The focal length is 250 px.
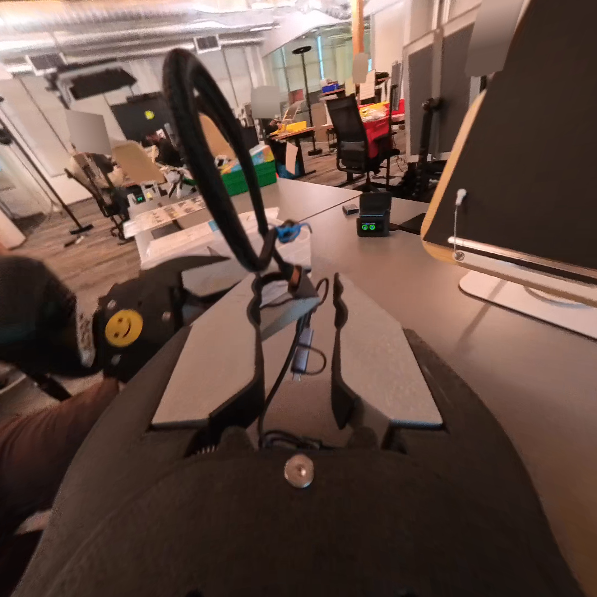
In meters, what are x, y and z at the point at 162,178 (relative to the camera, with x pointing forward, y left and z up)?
(1.533, 0.831, 0.737)

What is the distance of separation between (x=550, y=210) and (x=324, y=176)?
4434 millimetres

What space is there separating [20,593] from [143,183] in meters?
1.982

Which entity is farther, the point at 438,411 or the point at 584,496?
the point at 584,496

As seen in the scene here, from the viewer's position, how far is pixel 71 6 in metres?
3.952

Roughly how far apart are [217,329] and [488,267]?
0.345 meters

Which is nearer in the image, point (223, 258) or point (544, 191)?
point (223, 258)

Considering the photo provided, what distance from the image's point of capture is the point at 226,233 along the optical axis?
10.1 cm

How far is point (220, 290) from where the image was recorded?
0.191 m

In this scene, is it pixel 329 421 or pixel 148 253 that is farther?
pixel 148 253

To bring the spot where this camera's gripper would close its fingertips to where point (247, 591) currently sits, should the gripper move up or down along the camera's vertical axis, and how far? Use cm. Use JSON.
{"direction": "down", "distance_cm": 5.7}

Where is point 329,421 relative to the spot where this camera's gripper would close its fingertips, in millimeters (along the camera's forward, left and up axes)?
(136, -36, -156)

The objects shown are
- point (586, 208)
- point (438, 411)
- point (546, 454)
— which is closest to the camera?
point (438, 411)

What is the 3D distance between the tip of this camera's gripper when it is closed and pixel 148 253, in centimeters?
81.5

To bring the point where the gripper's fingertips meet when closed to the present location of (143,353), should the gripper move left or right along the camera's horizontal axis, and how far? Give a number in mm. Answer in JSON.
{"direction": "left", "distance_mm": 107}

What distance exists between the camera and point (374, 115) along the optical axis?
2.555 metres

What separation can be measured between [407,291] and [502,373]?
7.22 inches

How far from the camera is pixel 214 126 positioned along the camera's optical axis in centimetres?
131.6

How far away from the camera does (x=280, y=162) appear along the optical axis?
4313 millimetres

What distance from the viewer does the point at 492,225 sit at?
1.051ft

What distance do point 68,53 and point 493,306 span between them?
7.617 meters

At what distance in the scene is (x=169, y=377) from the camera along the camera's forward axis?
7.3 cm

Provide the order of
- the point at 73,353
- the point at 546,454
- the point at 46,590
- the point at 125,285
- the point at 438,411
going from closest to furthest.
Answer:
1. the point at 46,590
2. the point at 438,411
3. the point at 73,353
4. the point at 125,285
5. the point at 546,454

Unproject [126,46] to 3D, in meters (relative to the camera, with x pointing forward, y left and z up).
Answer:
(4.929, 3.381, 4.966)

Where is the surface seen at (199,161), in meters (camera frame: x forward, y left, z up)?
(0.082, 0.033, 0.045)

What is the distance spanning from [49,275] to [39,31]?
7075mm

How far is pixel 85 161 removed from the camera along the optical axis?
2940 mm
